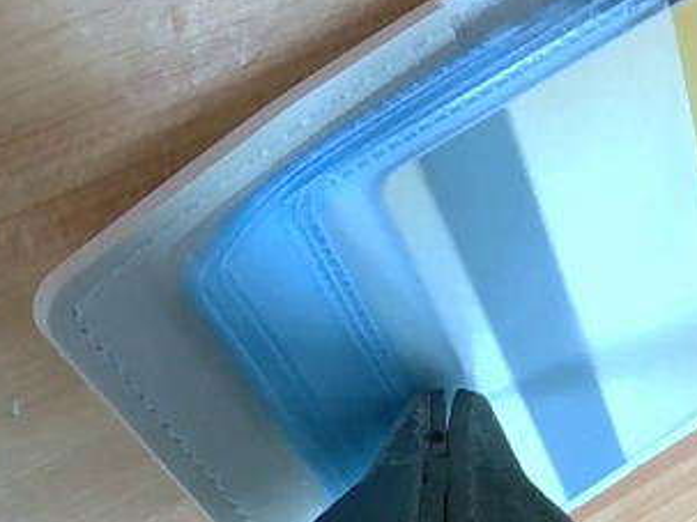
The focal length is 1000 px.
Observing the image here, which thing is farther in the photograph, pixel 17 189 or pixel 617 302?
pixel 617 302

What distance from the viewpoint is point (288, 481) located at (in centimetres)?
14.1

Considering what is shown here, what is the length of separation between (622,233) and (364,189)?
0.138ft

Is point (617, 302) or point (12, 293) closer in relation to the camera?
point (12, 293)

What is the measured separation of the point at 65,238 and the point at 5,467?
32 mm

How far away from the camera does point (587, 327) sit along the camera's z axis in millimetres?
146

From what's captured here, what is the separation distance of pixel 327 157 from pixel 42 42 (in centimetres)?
3.3

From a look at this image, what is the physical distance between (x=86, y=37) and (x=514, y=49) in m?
0.050

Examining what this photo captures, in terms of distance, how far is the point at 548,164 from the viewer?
0.128m

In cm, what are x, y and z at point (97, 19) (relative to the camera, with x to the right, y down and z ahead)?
(-2.5, -2.5, 10.6)

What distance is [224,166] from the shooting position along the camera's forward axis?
11.5 cm

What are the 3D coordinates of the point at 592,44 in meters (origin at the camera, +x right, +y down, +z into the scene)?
(0.030, -0.027, 0.121)

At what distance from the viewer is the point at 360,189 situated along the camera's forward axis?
0.391ft

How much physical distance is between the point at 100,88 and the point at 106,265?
20 mm

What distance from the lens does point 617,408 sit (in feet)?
0.518

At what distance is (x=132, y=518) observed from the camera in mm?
140

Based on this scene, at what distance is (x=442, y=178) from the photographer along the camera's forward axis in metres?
0.123

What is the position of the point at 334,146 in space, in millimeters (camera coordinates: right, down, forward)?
(-1, -13, 118)

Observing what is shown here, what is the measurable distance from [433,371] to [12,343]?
5.5cm

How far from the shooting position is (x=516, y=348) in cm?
14.2
